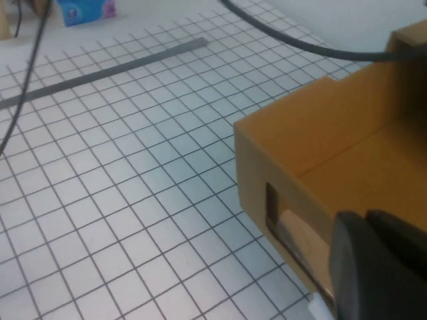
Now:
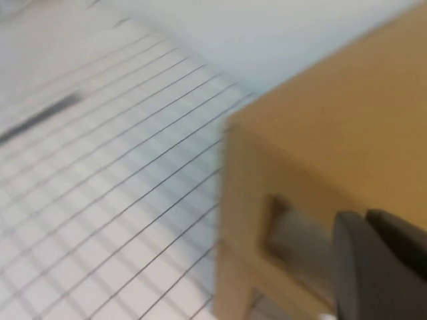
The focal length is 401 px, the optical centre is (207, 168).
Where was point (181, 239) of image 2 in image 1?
hidden
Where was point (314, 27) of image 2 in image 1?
out of view
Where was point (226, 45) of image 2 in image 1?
[349, 10]
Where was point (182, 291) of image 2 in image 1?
hidden
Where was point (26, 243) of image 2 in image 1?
[164, 131]
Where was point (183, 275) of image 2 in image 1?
hidden
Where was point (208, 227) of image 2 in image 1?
hidden
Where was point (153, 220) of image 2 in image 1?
hidden
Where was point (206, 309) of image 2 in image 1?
hidden
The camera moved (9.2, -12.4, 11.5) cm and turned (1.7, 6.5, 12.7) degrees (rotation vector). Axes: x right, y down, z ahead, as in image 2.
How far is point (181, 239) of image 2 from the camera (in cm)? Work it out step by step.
Same point in image 1: hidden, so can't triangulate
Depth ≈ 57.2 cm
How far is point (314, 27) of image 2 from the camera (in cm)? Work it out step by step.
Same point in image 1: out of view, so can't triangulate
Depth ≈ 65.9 cm
